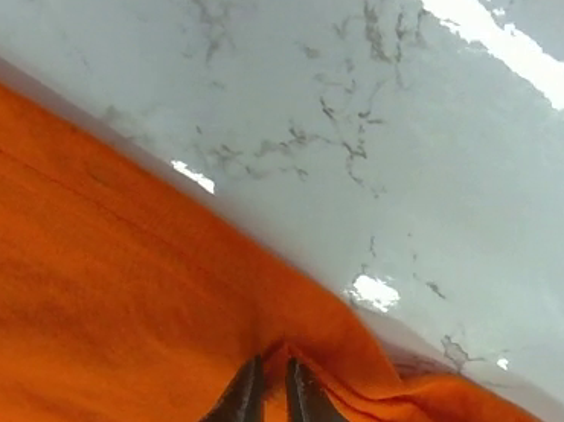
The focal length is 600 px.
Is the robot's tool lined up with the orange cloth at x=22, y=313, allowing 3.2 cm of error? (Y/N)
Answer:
N
